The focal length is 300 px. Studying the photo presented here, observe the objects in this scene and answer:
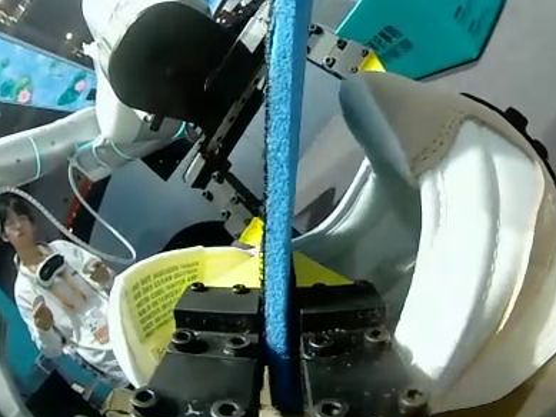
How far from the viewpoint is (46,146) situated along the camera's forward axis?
0.466 m

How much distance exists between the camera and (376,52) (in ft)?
1.287

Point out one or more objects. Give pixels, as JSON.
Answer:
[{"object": "shoe", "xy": [488, 232]}, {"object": "insole", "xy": [280, 103]}]

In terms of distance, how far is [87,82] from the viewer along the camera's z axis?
17.859 ft

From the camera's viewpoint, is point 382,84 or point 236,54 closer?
point 382,84

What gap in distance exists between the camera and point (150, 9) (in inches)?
4.61

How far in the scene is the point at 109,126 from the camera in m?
0.301

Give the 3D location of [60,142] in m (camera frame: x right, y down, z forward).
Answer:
(-0.455, -0.114, 0.506)

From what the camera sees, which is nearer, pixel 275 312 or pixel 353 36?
pixel 275 312

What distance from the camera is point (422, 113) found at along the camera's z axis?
0.257 ft

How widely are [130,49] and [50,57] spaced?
21.996 feet

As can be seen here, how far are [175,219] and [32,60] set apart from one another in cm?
497.5

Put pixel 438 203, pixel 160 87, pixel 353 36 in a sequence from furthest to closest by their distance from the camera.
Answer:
pixel 353 36 > pixel 160 87 > pixel 438 203

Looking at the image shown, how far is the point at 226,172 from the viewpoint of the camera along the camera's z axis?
195 millimetres

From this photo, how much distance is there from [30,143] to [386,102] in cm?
61.9

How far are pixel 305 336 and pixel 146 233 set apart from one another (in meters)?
2.761

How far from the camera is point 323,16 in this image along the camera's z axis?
27.08 inches

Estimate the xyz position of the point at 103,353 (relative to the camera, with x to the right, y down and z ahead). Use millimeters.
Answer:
(-686, 627, 984)
